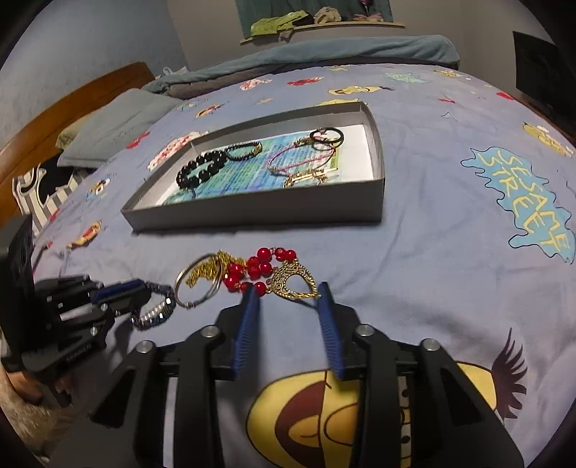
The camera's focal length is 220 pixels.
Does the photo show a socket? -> no
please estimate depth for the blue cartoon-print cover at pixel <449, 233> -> 12.1 cm
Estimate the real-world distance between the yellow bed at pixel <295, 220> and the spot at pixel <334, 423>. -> I can't spot any yellow bed.
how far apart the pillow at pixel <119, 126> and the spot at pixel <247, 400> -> 114.3 cm
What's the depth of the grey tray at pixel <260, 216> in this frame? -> 17.0 cm
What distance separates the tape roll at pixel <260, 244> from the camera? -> I don't see any tape roll in this image.
